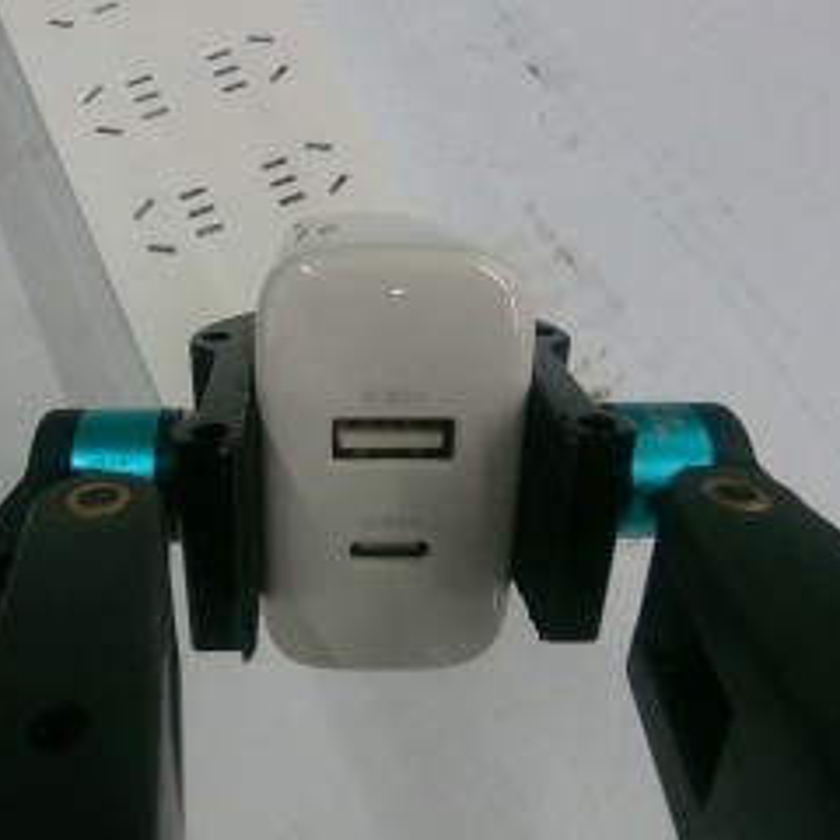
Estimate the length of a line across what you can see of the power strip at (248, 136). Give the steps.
Actual span ≈ 8.5 cm
Opposite edges: (83, 206), (347, 95)
Span in pixels = √((347 - 83)² + (206 - 95)²) = 286 px
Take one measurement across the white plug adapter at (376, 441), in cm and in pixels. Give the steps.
Actual span ≈ 3.2 cm
Opposite edges: (264, 441), (519, 441)
Span in pixels = 519 - 264 = 255 px
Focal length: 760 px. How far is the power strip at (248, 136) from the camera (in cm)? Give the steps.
Distance = focal length × actual span / span in pixels = 760 × 8.5 / 286 = 22.6 cm
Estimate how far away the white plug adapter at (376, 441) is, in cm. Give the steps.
Distance = focal length × actual span / span in pixels = 760 × 3.2 / 255 = 9.5 cm
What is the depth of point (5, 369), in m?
0.228
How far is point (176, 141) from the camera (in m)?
0.220
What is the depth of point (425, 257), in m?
0.089
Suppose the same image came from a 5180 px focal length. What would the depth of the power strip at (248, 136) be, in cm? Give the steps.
Distance = focal length × actual span / span in pixels = 5180 × 8.5 / 286 = 154.0 cm
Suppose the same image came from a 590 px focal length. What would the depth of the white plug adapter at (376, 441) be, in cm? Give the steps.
Distance = focal length × actual span / span in pixels = 590 × 3.2 / 255 = 7.4 cm
